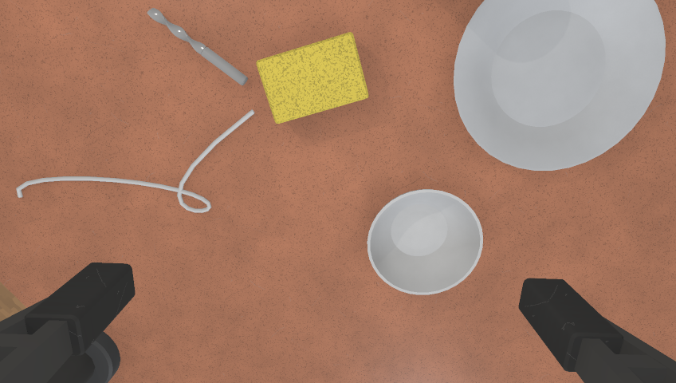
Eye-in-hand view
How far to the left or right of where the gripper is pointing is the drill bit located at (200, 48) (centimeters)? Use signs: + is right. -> -13.1
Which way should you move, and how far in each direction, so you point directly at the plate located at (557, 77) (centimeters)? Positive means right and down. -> [+21.7, -4.0]
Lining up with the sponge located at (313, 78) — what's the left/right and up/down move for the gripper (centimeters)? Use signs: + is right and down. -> [-1.9, -4.0]
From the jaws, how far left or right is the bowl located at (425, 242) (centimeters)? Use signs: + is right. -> +10.0
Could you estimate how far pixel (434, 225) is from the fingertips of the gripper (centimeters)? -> 35.9
